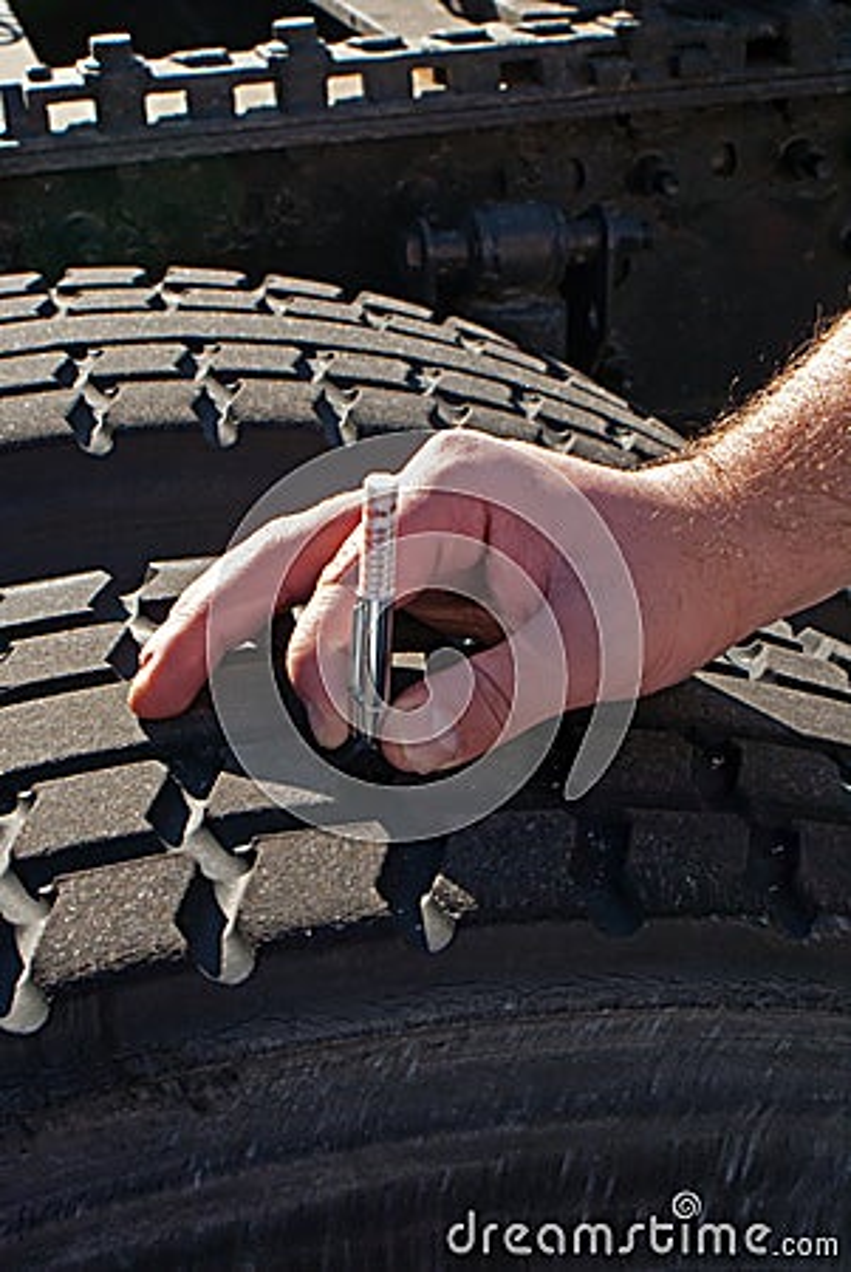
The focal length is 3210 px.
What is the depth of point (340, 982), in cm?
95.5
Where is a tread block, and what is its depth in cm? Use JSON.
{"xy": [114, 920], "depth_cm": 94.3}
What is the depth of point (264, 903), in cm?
95.4
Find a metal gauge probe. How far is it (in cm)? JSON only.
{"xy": [374, 606], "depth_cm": 96.9}
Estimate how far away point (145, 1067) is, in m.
0.938
